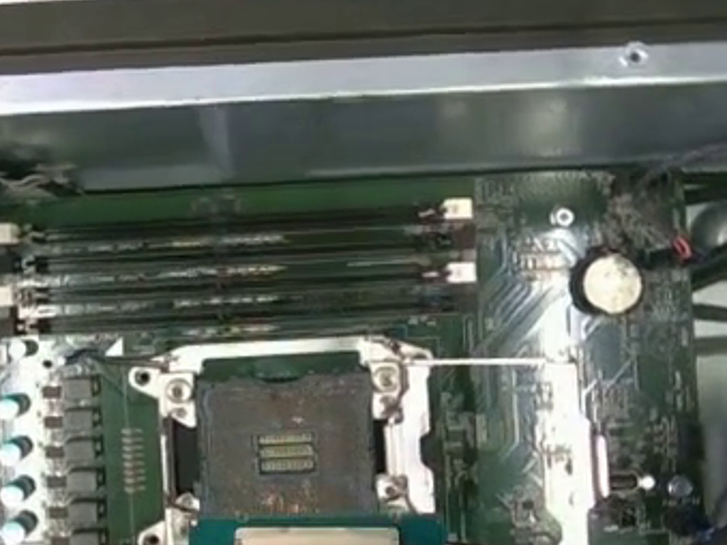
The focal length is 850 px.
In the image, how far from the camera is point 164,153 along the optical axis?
25.8cm

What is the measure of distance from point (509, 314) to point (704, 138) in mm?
82

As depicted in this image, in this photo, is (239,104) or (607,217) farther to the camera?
(607,217)

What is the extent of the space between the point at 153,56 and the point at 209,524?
80mm

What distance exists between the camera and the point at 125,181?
283 mm

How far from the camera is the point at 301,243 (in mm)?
290

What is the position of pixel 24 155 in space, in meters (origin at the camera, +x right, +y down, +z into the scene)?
(-0.099, -0.034, 0.241)

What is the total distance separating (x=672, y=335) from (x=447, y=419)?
84 mm

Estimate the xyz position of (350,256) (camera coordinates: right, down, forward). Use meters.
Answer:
(-0.005, -0.005, 0.291)

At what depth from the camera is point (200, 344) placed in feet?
0.937

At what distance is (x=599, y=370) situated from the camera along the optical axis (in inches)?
11.96

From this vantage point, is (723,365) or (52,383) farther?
(723,365)

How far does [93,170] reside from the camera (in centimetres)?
27.4

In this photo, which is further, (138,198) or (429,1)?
(138,198)

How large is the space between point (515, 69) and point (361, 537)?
0.085 m

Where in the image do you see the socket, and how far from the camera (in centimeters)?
[286,451], 28.5 centimeters

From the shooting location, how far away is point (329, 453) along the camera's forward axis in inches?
11.29

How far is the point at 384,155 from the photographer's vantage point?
0.881 ft
